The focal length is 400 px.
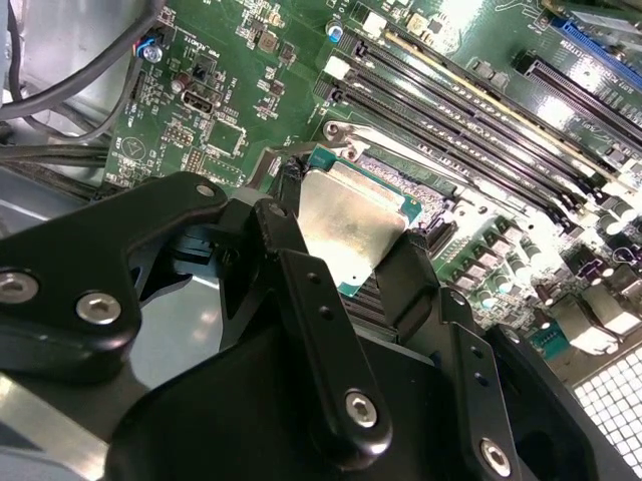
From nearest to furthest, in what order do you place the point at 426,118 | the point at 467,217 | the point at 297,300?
1. the point at 297,300
2. the point at 426,118
3. the point at 467,217

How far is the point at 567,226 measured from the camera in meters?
0.20

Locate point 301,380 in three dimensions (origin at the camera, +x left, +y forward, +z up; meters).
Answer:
(0.003, 0.069, -0.025)

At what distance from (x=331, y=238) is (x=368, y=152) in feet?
0.22

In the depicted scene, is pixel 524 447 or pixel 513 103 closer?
pixel 524 447

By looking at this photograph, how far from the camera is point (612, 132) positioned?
0.614ft

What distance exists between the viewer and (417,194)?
0.690 ft

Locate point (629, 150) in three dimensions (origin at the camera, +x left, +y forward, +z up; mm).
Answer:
(-152, 193, 43)

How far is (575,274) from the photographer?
229 millimetres

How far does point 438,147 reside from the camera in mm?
196

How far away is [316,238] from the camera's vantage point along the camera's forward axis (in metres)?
0.15

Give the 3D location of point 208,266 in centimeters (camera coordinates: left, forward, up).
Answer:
(3.1, 10.9, -0.8)

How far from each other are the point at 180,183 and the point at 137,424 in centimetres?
6.5

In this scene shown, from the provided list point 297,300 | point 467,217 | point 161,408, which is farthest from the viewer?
point 467,217

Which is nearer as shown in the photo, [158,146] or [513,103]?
[513,103]

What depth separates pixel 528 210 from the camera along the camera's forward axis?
0.22 m

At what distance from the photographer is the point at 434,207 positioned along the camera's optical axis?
0.21 metres

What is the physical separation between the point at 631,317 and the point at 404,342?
18.4 centimetres

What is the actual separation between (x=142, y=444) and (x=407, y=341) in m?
0.08

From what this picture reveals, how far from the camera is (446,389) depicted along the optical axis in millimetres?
84

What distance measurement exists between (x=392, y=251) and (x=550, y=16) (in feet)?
0.39

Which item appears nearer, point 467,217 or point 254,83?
point 254,83

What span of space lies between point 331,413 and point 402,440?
19mm
